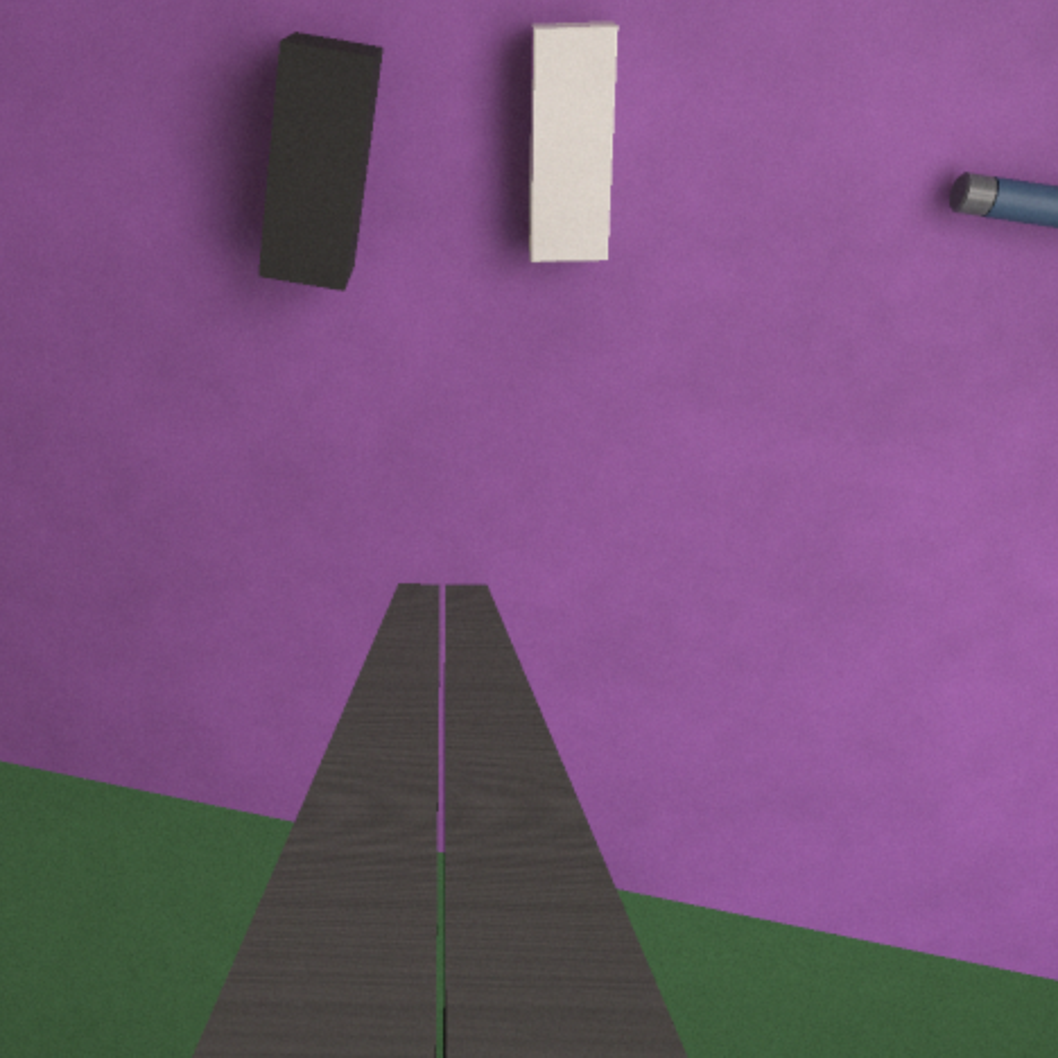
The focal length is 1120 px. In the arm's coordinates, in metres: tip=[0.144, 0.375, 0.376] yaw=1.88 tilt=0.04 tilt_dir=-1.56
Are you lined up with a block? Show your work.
Block: at (570, 139)
Spot straight below the gripper: (472, 210)
Offset right in the image: about 0.035 m
Offset up in the image: about 0.031 m
Image right, in the arm's axes = (cos(yaw), sin(yaw)) = (cos(1.88), sin(1.88)) = (-0.304, 0.953)
Image up, in the arm's axes = (-sin(yaw), cos(yaw)) = (-0.953, -0.304)
Move = offset right * image right + offset up * image up = 0.035 * (-0.304, 0.953) + 0.031 * (-0.953, -0.304) = (-0.040, 0.024) m
New position = tip + move = (0.144, 0.375) + (-0.040, 0.024) = (0.104, 0.399) m
Length of the move = sqrt((-0.040)^2 + 0.024^2) = 0.047 m
Lined up (within 0.02 m)? 0.047 >= 0.02, so no
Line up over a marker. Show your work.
Marker: at (1045, 204)
Spot straight below the gripper: (472, 210)
Offset right in the image: about 0.207 m
Offset up in the image: about 0.008 m
Image right, in the arm's axes = (cos(yaw), sin(yaw)) = (cos(1.88), sin(1.88)) = (-0.304, 0.953)
Image up, in the arm's axes = (-sin(yaw), cos(yaw)) = (-0.953, -0.304)
Move = offset right * image right + offset up * image up = 0.207 * (-0.304, 0.953) + 0.008 * (-0.953, -0.304) = (-0.071, 0.195) m
New position = tip + move = (0.144, 0.375) + (-0.071, 0.195) = (0.073, 0.570) m
Length of the move = sqrt((-0.071)^2 + 0.195^2) = 0.208 m
Lined up before the move (within 0.02 m)? 0.208 >= 0.02, so no
